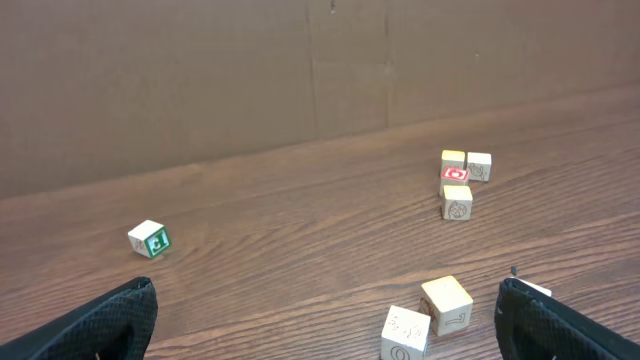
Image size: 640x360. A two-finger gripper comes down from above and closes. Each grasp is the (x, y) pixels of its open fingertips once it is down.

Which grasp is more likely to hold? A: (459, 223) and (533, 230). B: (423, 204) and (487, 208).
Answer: B

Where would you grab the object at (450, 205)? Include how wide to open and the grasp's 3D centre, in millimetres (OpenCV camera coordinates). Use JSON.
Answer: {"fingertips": [[432, 207], [478, 209]], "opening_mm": 52, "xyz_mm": [162, 34, 393]}

